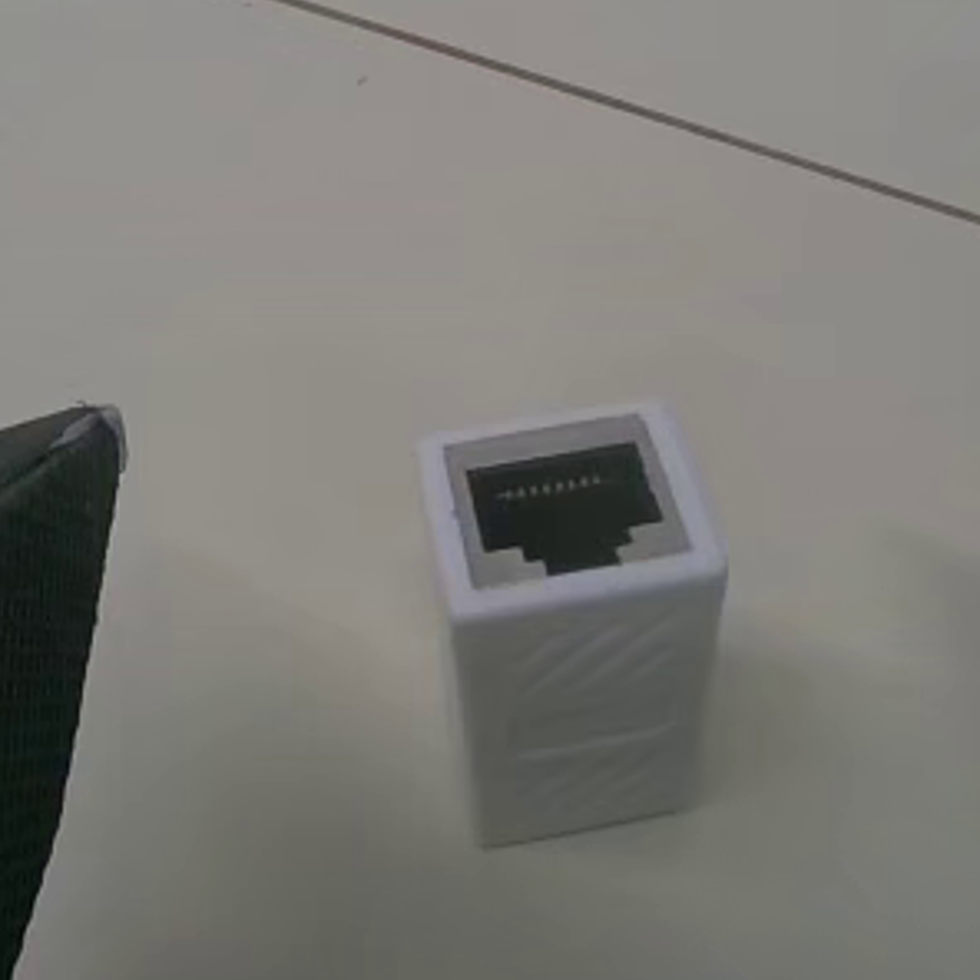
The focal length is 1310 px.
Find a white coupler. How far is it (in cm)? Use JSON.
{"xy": [571, 614], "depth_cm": 9.4}
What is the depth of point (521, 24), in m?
0.217
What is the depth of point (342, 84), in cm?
20.7
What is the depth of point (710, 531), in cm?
9.6
